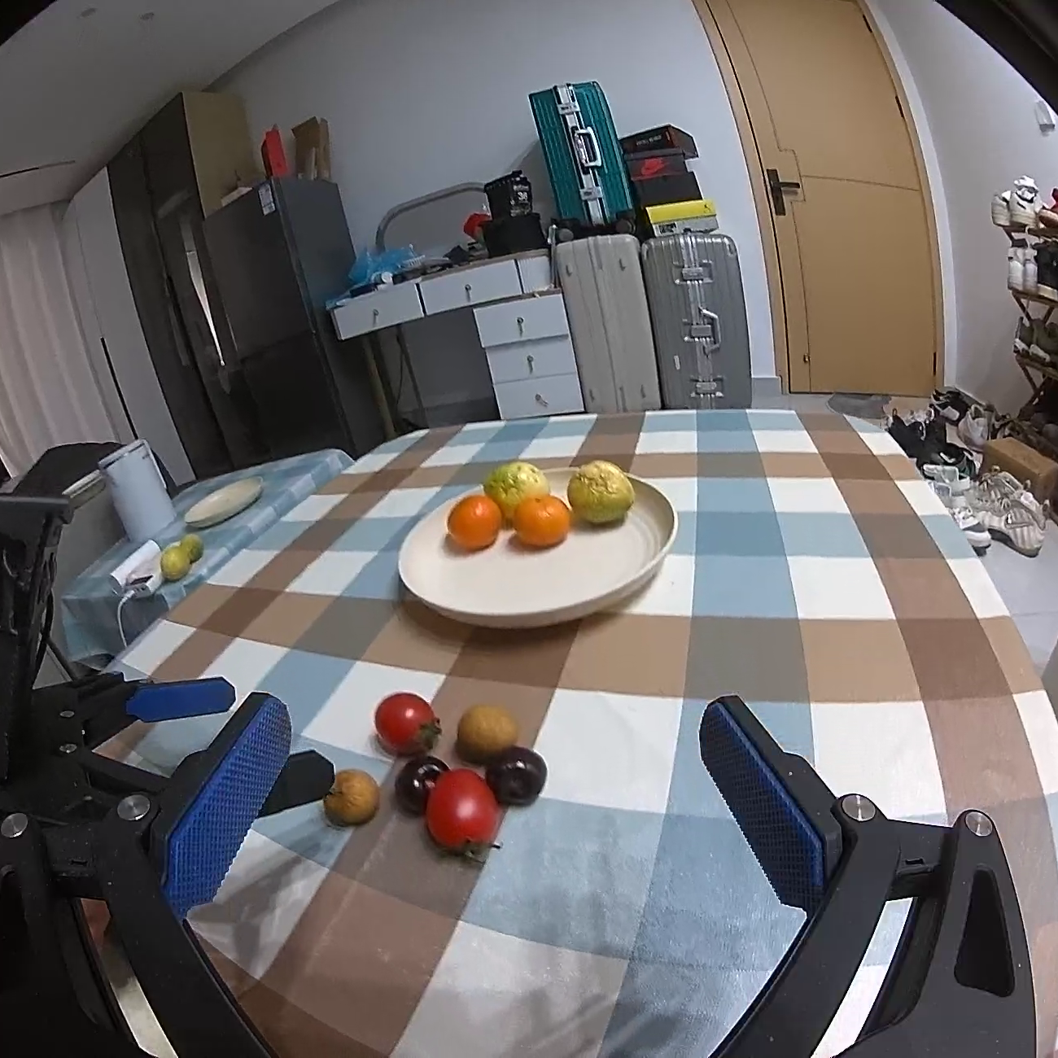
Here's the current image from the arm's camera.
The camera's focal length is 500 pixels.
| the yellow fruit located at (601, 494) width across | 48 mm |
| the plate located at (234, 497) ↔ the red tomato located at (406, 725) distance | 940 mm |
